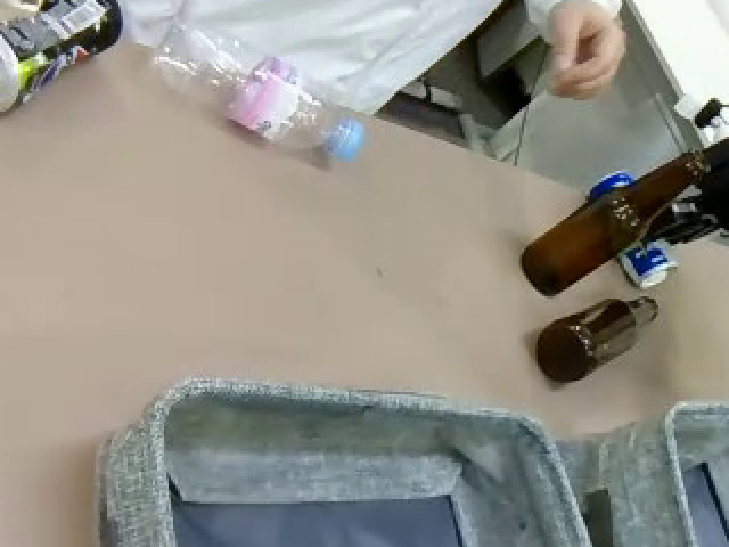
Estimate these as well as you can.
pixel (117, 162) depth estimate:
52 cm
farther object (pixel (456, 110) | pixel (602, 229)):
pixel (456, 110)
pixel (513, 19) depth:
298 cm
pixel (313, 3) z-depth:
68 cm
